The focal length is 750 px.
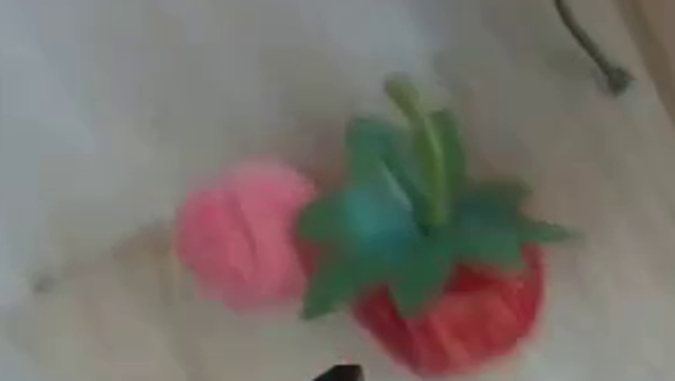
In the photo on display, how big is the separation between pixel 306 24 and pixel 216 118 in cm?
2.4

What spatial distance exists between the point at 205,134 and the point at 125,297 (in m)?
0.039

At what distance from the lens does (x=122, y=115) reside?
14.8cm

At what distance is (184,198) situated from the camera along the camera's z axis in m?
0.149

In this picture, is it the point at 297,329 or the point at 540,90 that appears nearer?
the point at 540,90

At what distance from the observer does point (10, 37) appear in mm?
151

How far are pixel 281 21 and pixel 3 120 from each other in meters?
0.058

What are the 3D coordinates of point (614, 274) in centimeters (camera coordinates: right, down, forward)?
(4.9, 1.5, 12.8)

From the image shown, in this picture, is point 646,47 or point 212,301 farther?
point 212,301

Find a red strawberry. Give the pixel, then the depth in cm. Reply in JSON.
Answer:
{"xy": [446, 297], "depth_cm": 10.8}

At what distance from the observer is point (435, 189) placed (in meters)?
0.114

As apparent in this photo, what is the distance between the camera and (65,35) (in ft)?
0.484

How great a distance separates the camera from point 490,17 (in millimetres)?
124

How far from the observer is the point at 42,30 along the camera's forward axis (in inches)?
5.84

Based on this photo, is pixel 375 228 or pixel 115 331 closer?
pixel 375 228

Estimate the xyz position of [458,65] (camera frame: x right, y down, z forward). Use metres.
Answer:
(0.021, -0.021, 0.127)

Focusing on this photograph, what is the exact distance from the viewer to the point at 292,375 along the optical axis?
0.152 metres

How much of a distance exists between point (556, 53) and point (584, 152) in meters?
0.017
